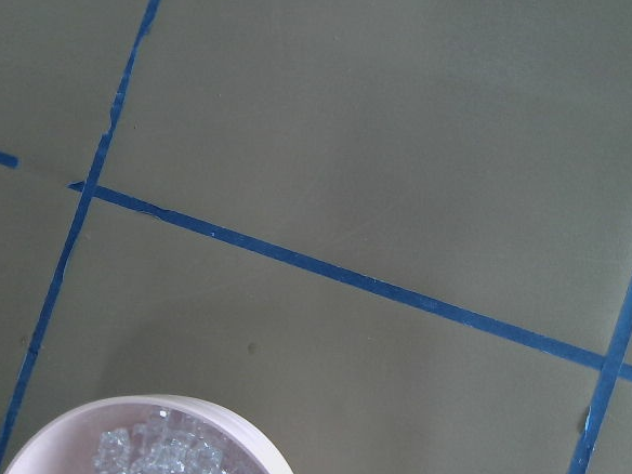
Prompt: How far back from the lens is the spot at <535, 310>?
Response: I'd say 13.1 inches.

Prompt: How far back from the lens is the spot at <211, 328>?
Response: I'd say 14.8 inches.

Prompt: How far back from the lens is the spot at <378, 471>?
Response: I'd say 13.6 inches.

